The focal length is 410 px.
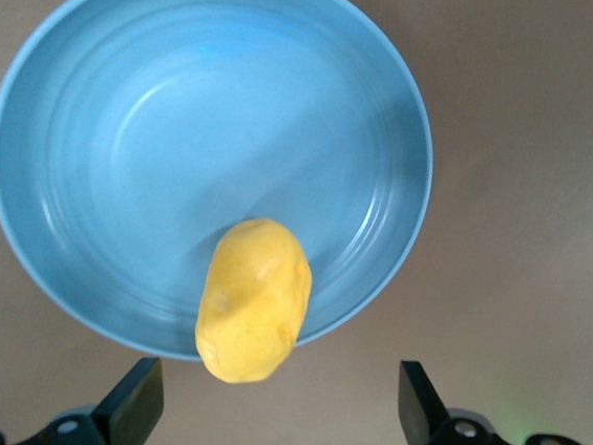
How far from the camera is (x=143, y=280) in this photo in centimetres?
22.3

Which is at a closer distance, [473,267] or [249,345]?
[249,345]

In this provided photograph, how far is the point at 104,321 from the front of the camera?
215 millimetres

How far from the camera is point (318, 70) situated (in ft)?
0.618

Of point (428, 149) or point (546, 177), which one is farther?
point (546, 177)

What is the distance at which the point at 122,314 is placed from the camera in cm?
22.2

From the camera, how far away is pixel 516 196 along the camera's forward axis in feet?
0.808

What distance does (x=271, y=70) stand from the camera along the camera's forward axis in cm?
18.6

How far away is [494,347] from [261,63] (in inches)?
10.60

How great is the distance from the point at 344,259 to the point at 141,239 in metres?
0.112

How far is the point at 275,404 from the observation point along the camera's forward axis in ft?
0.961

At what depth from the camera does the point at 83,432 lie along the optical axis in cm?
10.6

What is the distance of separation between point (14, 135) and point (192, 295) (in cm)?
11.4

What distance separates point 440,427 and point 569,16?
21.1 cm

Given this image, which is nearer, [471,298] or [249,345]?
[249,345]

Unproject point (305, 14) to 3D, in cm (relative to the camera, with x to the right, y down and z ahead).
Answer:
(0.4, -8.6, 16.7)

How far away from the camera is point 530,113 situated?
0.728 ft

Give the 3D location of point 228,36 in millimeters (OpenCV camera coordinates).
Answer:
(-29, -80, 175)

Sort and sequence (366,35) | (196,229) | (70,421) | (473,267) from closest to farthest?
(70,421) → (366,35) → (196,229) → (473,267)

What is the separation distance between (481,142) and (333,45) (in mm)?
105

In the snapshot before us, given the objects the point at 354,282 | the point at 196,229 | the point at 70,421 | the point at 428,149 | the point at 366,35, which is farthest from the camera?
the point at 354,282

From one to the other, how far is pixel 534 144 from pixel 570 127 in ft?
0.076

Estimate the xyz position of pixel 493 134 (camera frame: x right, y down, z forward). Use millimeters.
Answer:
(111, -49, 224)
